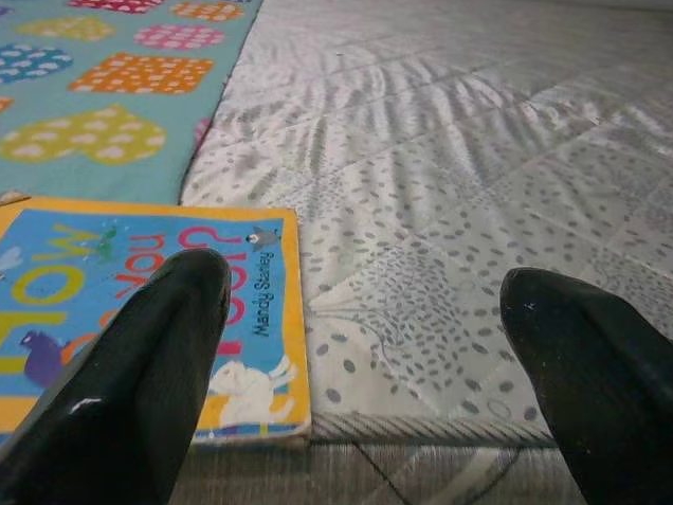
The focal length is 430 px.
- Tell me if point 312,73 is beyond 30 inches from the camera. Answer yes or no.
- No
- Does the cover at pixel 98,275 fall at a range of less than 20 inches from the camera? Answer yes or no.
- Yes
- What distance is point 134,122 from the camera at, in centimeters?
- 39.9 centimeters
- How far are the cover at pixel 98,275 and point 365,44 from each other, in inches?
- 23.2 inches
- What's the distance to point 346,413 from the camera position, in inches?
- 7.6 inches
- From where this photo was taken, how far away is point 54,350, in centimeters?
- 19.0 centimeters
